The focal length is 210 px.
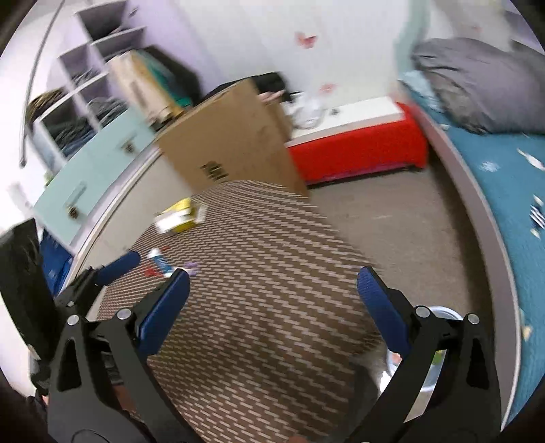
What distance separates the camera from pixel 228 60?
3.616 ft

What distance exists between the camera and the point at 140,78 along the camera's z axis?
78.8cm

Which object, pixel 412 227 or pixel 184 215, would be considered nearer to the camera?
pixel 184 215

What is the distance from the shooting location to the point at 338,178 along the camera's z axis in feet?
4.06

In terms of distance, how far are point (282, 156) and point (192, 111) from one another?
1.613ft

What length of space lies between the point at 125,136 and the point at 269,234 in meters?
0.99

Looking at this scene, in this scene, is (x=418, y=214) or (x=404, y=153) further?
(x=404, y=153)

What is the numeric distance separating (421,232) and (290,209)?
0.88 meters

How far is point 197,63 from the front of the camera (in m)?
1.08

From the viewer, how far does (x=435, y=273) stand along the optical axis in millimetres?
666

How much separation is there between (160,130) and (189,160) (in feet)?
1.20

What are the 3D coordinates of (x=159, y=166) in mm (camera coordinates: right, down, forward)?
(-555, -215, 903)

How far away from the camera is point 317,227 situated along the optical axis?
0.785 ft

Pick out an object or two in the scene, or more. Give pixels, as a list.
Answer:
- pale waste bin (434,375)
- bed (511,211)

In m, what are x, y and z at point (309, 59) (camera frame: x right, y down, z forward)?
(0.222, -0.919, 1.028)

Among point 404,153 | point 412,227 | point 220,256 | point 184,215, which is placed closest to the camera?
point 220,256

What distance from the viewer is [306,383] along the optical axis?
0.13 meters

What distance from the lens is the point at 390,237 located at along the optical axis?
0.90 m
